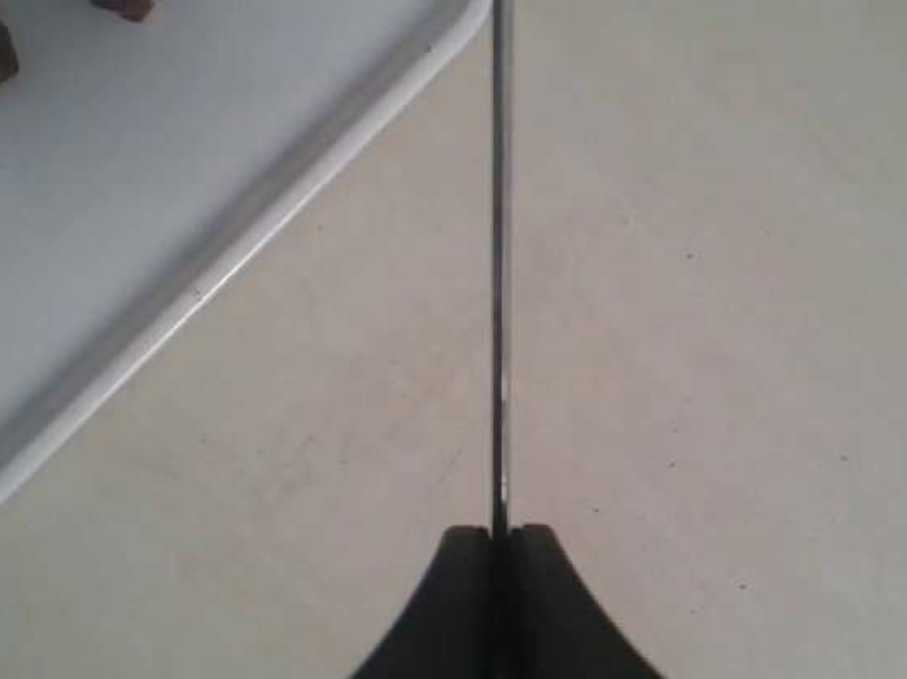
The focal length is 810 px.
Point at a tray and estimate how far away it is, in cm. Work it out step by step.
Position in the image: (145, 151)
Edges: (18, 51), (236, 269)
Size in the image = sqrt((236 - 18)^2 + (269 - 51)^2) = 308 px
Physical size: about 9.7 cm
Distance from the camera = focal length * physical size / size in the image = 810 * 9.7 / 308 = 25.5 cm
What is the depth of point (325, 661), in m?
0.240
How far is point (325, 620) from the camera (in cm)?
24.0
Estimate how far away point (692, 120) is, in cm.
25.3
